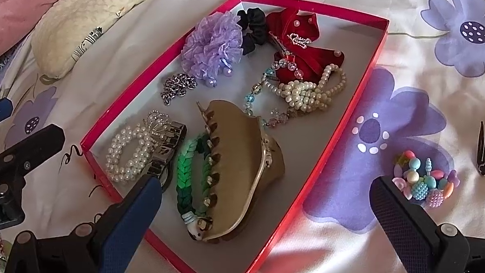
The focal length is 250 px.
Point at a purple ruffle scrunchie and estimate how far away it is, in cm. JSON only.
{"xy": [213, 46], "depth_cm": 23.2}
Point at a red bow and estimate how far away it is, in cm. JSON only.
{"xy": [293, 29], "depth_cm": 27.0}
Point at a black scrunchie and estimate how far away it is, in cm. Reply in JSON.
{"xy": [252, 22], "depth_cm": 27.8}
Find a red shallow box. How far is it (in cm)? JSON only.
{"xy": [220, 269], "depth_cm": 13.6}
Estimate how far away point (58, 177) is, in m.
0.192
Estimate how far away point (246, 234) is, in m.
0.153
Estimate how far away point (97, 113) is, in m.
0.268
